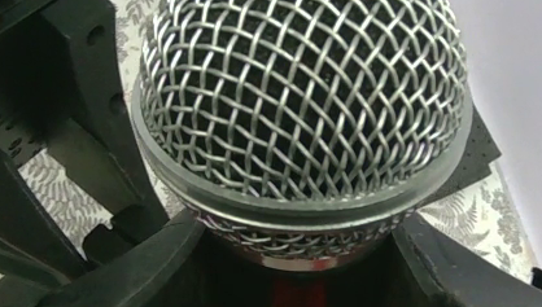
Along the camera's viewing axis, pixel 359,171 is 0.079 meters out.
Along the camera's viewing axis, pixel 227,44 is 0.076 meters out.
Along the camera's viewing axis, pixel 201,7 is 0.079 meters out.
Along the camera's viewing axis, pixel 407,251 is 0.094 meters out.
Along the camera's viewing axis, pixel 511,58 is 0.695 meters out.
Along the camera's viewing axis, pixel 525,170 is 0.696 meters out.
